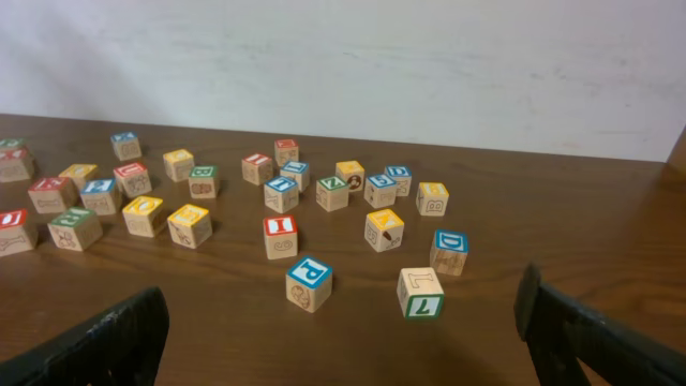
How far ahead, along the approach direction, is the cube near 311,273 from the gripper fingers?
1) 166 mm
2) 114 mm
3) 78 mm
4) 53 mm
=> 1) 166 mm
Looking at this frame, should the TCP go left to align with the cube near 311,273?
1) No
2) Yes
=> 2) Yes
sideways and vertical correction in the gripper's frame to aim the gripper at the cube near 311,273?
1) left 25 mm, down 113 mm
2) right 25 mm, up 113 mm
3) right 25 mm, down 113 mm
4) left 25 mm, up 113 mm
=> 1) left 25 mm, down 113 mm
